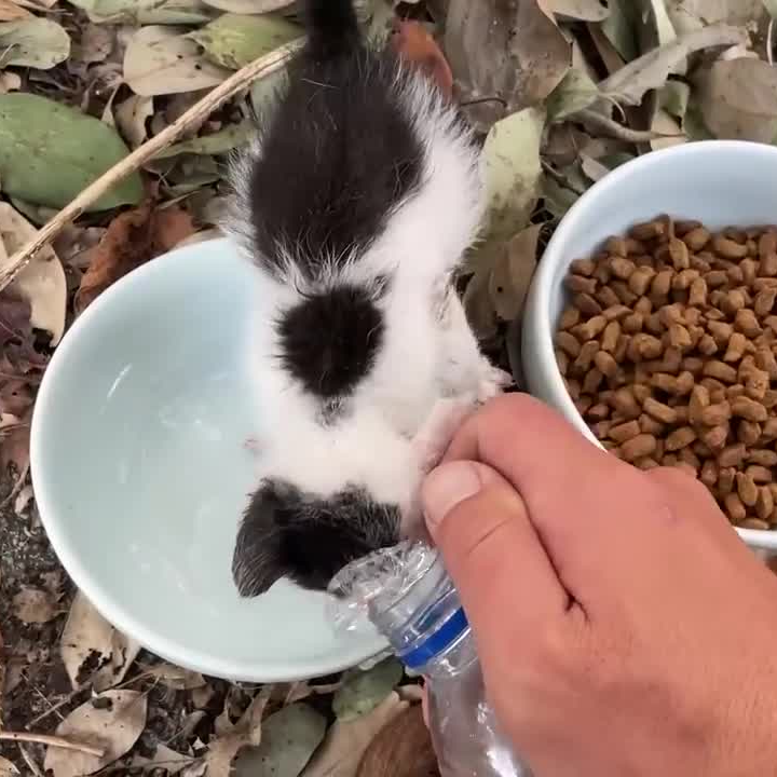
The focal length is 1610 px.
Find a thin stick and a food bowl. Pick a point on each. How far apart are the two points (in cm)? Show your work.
Thin stick: pixel (26, 254), depth: about 51.5 cm
Food bowl: pixel (173, 476), depth: about 52.8 cm
Gap across the image: about 8.5 cm
Depth gap = 52.8 - 51.5 = 1.3 cm
Total distance = sqrt(gap across the image^2 + depth gap^2) = sqrt(8.5^2 + 1.3^2) = 8.6 cm
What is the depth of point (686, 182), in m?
0.496
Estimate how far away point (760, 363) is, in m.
0.478
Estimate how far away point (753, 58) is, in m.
0.528
